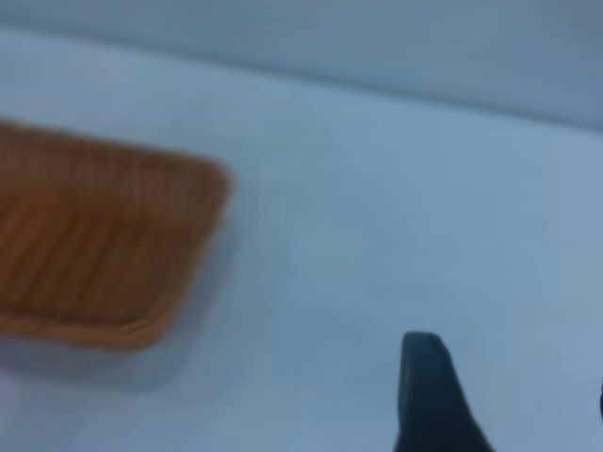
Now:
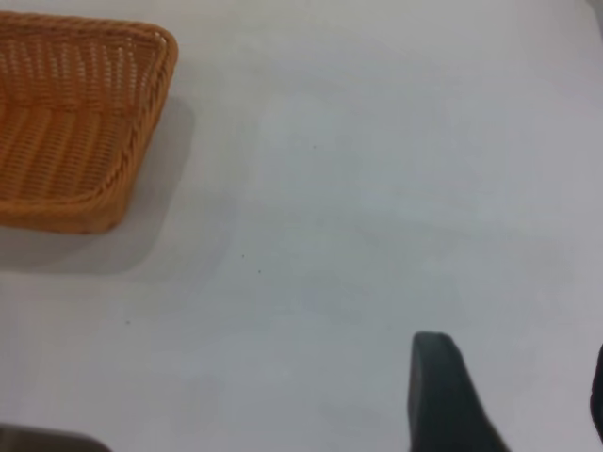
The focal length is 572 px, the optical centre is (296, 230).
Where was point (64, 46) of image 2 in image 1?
[128, 172]
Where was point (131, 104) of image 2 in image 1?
[182, 224]
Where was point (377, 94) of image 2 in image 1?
[410, 225]
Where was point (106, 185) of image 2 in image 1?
[157, 313]
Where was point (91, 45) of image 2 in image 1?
[153, 173]
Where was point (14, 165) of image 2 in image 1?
[71, 277]
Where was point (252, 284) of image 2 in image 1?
[282, 411]
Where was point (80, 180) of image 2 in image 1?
[130, 295]
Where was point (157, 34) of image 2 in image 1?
[212, 171]
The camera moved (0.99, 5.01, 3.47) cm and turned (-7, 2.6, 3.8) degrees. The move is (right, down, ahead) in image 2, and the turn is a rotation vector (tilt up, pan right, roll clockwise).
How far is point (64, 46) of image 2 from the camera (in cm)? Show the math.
In image 1: (128, 172)
Lens distortion: small
With the camera's turn undone = (128, 172) rotated by (7, -2.6, -3.8) degrees = (90, 111)
Disparity in y = 111 - 46 = 65 px
Pixels from centre = 111 - 230 = -119 px
Depth = (focal length * move down - pixels from centre * move ahead) / disparity = (572 * 5.01 - (-119) * 3.47) / 65 = (2865.72 - (-412.93)) / 65 = 3278.65 / 65 = 50.4 cm
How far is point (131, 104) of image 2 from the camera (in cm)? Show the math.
In image 1: (182, 224)
Lens distortion: small
With the camera's turn undone = (182, 224) rotated by (7, -2.6, -3.8) degrees = (151, 162)
Disparity in y = 162 - 104 = 58 px
Pixels from centre = 162 - 230 = -68 px
Depth = (focal length * move down - pixels from centre * move ahead) / disparity = (572 * 5.01 - (-68) * 3.47) / 58 = (2865.72 - (-235.96)) / 58 = 3101.68 / 58 = 53.5 cm
